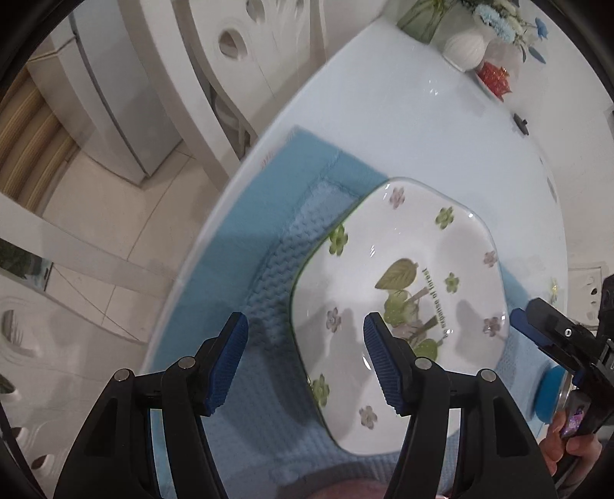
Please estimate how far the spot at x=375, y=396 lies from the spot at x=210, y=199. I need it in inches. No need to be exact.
35
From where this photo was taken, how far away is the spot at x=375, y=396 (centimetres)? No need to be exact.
13
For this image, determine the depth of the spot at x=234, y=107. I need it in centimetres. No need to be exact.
21
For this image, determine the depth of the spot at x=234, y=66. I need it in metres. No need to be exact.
0.17
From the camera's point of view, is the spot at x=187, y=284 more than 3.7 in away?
Yes.
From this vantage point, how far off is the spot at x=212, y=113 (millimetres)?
173
